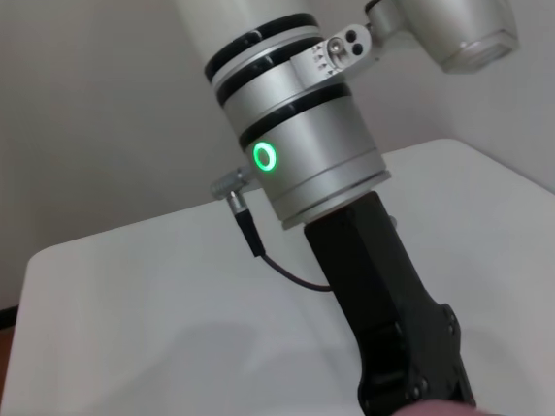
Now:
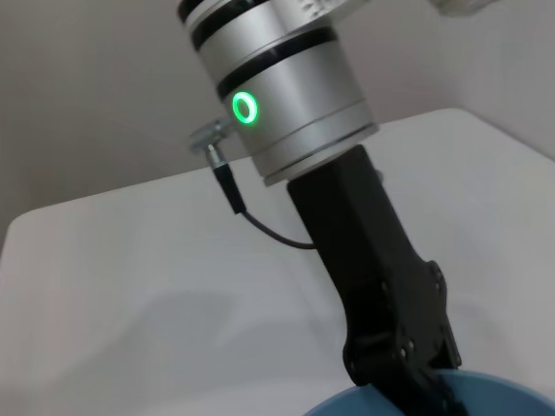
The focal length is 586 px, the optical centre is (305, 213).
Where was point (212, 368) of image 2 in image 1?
[233, 400]
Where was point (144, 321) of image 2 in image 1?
[165, 357]
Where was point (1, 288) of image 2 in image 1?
[25, 330]
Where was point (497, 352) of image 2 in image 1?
[503, 375]
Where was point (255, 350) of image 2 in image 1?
[274, 382]
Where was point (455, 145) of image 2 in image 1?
[452, 175]
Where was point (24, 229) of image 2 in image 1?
[42, 271]
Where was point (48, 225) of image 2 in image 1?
[66, 266]
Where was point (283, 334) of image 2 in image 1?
[299, 365]
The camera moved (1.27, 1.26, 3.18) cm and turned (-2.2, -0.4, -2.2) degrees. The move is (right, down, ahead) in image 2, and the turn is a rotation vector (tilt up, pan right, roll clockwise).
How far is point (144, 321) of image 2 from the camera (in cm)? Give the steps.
Same point in image 1: (165, 357)
Lens distortion: small
With the camera's turn undone = (165, 357) rotated by (2.2, 0.4, 2.2) degrees = (166, 328)
Parallax in x = 166 - 144 = 22 px
Pixels from centre = 166 - 305 = -139 px
Depth = (focal length * move right - pixels from centre * move ahead) / parallax = (586 * 1.27 - (-139) * 3.18) / 22 = (744.22 - (-442.02)) / 22 = 1186.24 / 22 = 53.9 cm
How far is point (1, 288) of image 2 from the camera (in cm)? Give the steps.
Same point in image 1: (25, 330)
Lens distortion: small
With the camera's turn undone = (25, 330) rotated by (2.2, 0.4, 2.2) degrees = (28, 296)
Parallax in x = 28 - 1 = 27 px
Pixels from centre = 28 - 305 = -277 px
Depth = (focal length * move right - pixels from centre * move ahead) / parallax = (586 * 1.27 - (-277) * 3.18) / 27 = (744.22 - (-880.86)) / 27 = 1625.08 / 27 = 60.2 cm
